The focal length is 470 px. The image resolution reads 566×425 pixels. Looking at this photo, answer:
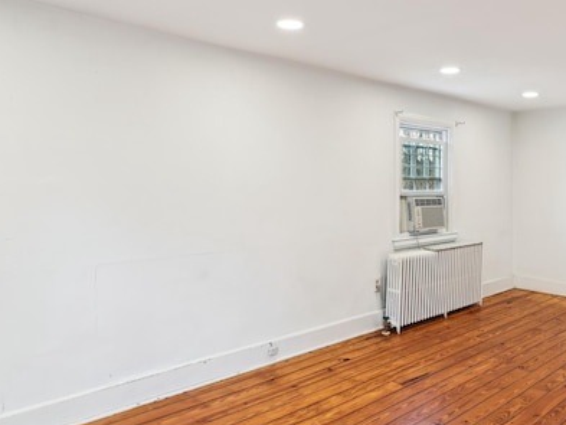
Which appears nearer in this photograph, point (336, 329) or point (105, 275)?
point (105, 275)

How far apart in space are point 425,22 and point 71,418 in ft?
10.5

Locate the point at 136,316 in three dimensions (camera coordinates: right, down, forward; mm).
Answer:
(-931, 677, 3194)

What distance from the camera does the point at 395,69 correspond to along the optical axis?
4.02 meters

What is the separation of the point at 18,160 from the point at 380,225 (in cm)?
300

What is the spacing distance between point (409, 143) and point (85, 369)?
3.61 metres

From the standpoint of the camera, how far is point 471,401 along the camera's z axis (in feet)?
9.59

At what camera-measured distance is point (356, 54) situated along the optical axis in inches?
141

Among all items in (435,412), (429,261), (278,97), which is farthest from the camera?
(429,261)

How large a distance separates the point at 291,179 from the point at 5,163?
1930 millimetres

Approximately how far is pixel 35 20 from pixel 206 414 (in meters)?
2.51

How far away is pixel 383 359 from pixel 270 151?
1.94 metres

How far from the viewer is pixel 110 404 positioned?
10.1 ft

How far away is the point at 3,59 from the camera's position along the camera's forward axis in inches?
110

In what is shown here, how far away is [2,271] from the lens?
2.78 meters

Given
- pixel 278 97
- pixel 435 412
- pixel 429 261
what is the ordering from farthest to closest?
1. pixel 429 261
2. pixel 278 97
3. pixel 435 412

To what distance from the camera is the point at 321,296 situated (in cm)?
414

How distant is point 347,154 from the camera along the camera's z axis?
14.1 ft

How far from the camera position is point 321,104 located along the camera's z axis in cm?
412

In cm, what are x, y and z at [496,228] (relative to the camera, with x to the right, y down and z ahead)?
(285, 21, 590)

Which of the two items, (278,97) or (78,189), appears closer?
(78,189)

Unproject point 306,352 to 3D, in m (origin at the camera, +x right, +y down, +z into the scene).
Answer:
(0.21, 1.20, 4.00)

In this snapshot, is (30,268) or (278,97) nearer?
(30,268)
